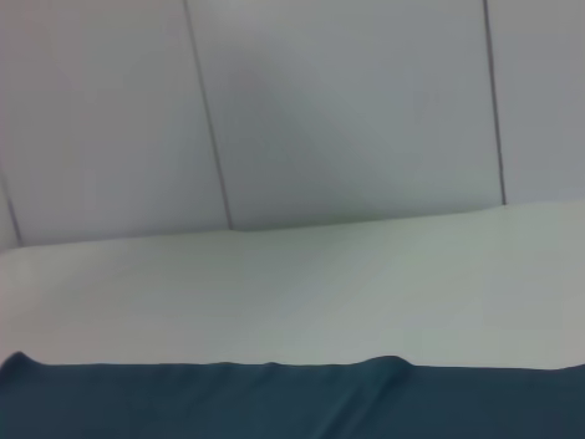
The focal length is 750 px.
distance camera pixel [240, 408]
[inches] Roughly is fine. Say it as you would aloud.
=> twenty-one inches
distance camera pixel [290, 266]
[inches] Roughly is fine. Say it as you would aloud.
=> thirty-four inches
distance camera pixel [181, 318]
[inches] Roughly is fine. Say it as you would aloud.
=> thirty inches
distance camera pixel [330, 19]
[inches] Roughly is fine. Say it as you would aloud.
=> thirty-seven inches
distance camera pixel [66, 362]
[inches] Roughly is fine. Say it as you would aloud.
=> twenty-eight inches
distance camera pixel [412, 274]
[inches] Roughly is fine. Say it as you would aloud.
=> thirty inches
